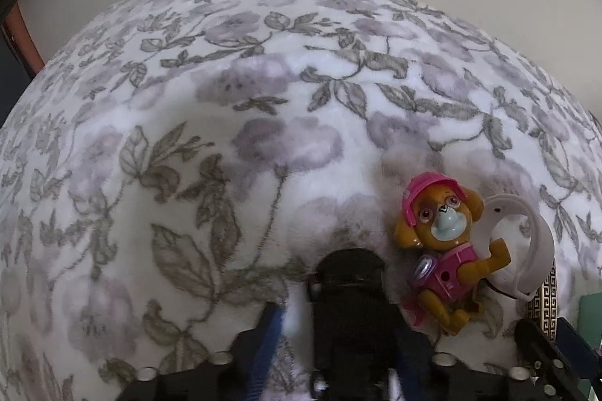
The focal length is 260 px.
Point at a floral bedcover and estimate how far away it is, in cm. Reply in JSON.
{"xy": [218, 134], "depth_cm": 14.8}
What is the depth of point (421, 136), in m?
0.16
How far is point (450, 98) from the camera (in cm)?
17.3
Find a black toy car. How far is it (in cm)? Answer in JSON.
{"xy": [354, 319], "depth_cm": 10.3}
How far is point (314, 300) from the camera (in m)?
0.11
